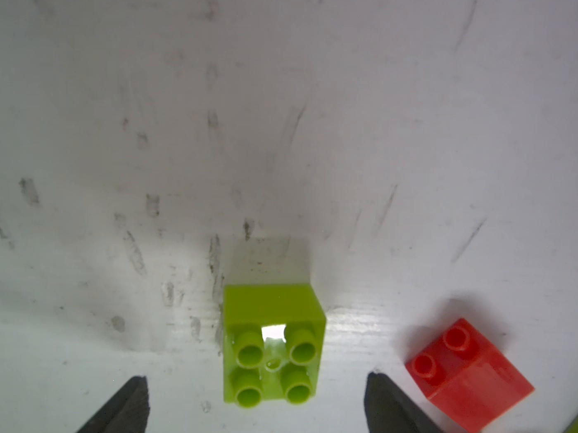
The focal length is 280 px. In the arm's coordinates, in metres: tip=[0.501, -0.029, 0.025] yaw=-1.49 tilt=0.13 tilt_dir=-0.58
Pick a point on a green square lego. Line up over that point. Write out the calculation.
Green square lego: at (271, 369)
Where the gripper would land: (256, 393)
Gap right in the picture ≈ 0.004 m
Gap up in the picture ≈ 0.012 m
Picture right, in the arm's axes = (cos(yaw), sin(yaw)) = (cos(-1.49), sin(-1.49)) = (0.081, -0.997)
Picture up, in the arm's axes = (-sin(yaw), cos(yaw)) = (0.997, 0.081)
Move = gap right × picture right + gap up × picture up = 0.004 × (0.081, -0.997) + 0.012 × (0.997, 0.081) = (0.012, -0.003) m
Goal = tip + move = (0.501, -0.029) + (0.012, -0.003) = (0.513, -0.032) m
Length of the move = √(0.012² + (-0.003)²) = 0.012 m
Lined up already (within 0.02 m)? 0.012 < 0.02, so yes
